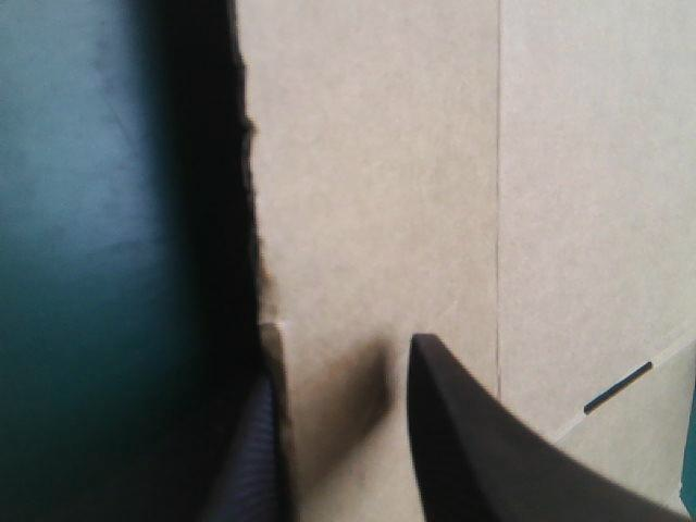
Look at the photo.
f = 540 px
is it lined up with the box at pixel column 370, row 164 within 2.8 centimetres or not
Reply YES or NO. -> NO
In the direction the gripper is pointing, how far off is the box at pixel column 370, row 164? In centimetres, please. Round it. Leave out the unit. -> 2
